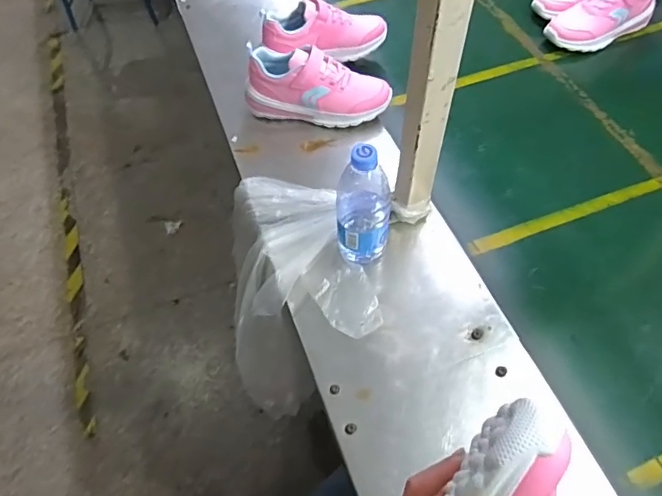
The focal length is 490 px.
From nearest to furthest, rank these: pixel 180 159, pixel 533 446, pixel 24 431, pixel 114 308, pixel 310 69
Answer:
pixel 533 446 → pixel 310 69 → pixel 24 431 → pixel 114 308 → pixel 180 159

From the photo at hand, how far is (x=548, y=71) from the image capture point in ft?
3.287

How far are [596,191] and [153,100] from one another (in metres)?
1.874

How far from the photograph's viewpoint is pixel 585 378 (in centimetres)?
65.5

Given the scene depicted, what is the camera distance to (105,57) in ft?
7.652

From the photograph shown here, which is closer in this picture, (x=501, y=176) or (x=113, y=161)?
(x=501, y=176)

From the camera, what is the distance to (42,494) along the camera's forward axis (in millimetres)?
1262

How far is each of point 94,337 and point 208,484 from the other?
580mm

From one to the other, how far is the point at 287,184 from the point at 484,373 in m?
0.415

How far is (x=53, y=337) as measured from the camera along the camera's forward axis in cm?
150.4

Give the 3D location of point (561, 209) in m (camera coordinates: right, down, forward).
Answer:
(0.385, -0.065, 0.814)

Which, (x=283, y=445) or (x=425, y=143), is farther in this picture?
(x=283, y=445)

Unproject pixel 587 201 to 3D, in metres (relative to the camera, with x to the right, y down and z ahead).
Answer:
(0.432, -0.078, 0.820)

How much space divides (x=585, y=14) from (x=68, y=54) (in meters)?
2.258

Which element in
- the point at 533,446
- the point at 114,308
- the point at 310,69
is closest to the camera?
the point at 533,446

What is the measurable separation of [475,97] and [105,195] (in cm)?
143.7

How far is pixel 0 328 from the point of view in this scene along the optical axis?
4.950 ft

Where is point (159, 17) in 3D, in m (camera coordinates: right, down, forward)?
(-0.876, -1.182, 2.494)

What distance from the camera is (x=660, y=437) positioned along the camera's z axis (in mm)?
637

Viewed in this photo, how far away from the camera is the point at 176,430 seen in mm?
1338

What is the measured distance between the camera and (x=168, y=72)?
2.267 metres

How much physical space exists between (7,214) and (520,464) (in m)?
1.975

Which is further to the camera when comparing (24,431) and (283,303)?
(24,431)
